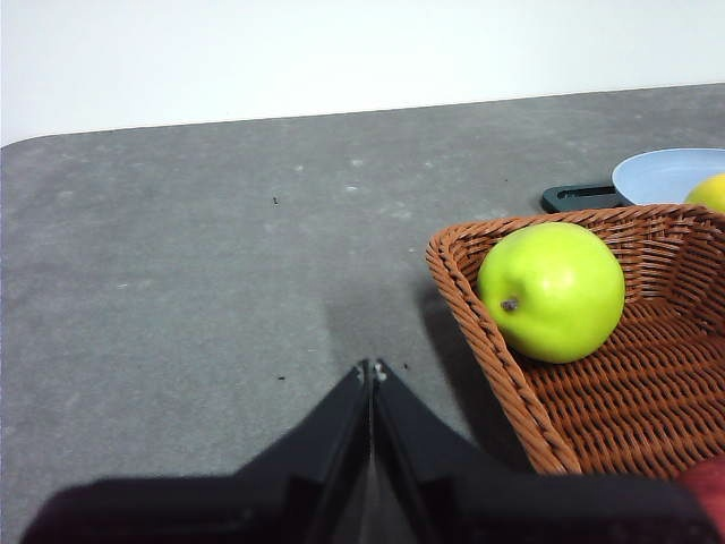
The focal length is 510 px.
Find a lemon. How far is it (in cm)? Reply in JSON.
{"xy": [708, 193], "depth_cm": 37.3}
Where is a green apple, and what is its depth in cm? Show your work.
Location: (549, 278)
Edges: (519, 229), (591, 351)
Span in the image = sqrt((591 - 519)^2 + (351 - 229)^2) = 142 px
True span ≈ 7.1 cm
Distance = focal length * true span / span in the image = 510 * 7.1 / 142 = 25.5 cm
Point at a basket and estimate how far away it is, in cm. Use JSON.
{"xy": [638, 407], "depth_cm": 26.0}
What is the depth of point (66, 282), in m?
0.392
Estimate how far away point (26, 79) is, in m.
0.652
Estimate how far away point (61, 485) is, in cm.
24.6
